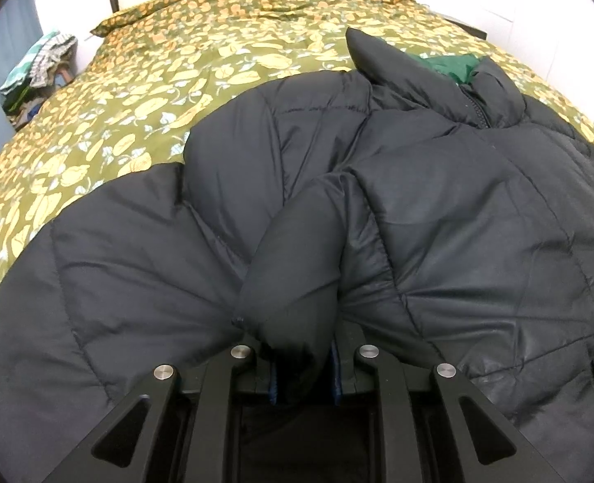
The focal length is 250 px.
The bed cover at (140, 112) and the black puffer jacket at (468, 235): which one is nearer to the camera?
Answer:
black puffer jacket
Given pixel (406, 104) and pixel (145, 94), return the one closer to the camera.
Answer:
pixel (406, 104)
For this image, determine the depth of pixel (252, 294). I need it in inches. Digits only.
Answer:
3.5
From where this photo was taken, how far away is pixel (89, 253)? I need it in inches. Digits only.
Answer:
4.5
